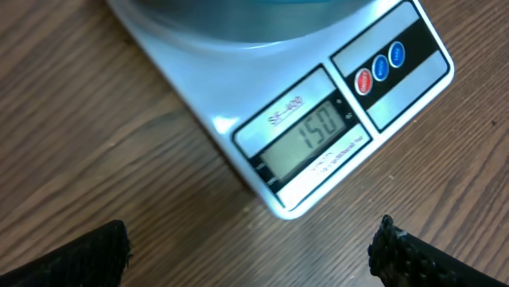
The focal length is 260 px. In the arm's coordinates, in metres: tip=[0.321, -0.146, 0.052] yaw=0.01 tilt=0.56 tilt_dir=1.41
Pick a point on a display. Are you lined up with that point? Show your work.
Display: at (306, 136)
Going straight down, the gripper lands at: (242, 209)
Error right in the picture: about 0.034 m
Error up in the picture: about 0.044 m
Picture right, in the arm's axes = (cos(yaw), sin(yaw)) = (cos(0.01), sin(0.01)) = (1.000, 0.010)
Picture up, in the arm's axes = (-sin(yaw), cos(yaw)) = (-0.010, 1.000)
Move = error right * picture right + error up * picture up = 0.034 * (1.000, 0.010) + 0.044 * (-0.010, 1.000) = (0.034, 0.044) m
Goal = tip + move = (0.321, -0.146) + (0.034, 0.044) = (0.355, -0.102) m
Distance to move = sqrt(0.034^2 + 0.044^2) = 0.056 m
Lined up (within 0.02 m)? 0.056 >= 0.02, so no
